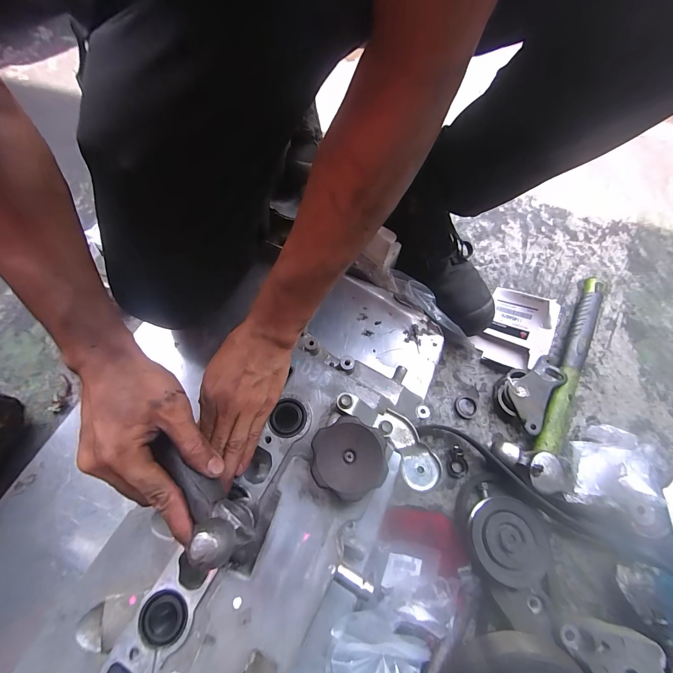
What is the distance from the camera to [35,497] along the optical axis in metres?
0.38

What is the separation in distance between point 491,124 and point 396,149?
0.24 m

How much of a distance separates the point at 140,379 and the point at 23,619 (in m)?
0.32

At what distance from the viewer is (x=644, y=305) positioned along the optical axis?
554 millimetres

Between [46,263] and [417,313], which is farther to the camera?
[417,313]

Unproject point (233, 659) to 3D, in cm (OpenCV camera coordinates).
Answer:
(-7.8, 24.4, 24.2)

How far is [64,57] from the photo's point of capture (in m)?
0.72

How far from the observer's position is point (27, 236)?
0.25m

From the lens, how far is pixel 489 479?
43.3 cm

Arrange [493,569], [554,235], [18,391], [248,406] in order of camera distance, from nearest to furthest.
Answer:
1. [248,406]
2. [493,569]
3. [18,391]
4. [554,235]

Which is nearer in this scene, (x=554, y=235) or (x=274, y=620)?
(x=274, y=620)

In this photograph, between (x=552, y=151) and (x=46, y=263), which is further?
(x=552, y=151)

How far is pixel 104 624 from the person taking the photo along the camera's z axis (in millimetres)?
289

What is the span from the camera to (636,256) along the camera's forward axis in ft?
1.92

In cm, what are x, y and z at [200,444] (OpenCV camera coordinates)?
(-10.9, 8.7, 25.8)

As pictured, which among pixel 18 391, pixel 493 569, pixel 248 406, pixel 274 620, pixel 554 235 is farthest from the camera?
pixel 554 235

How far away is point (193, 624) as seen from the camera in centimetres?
28.6

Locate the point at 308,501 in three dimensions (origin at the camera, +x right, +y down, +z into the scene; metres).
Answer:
(-0.025, 0.147, 0.286)

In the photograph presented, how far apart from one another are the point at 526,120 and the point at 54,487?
0.69 m

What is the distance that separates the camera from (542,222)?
1.966ft

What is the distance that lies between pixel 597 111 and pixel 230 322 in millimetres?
472

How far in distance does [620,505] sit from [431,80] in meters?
0.49

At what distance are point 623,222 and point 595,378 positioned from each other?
33.0 cm
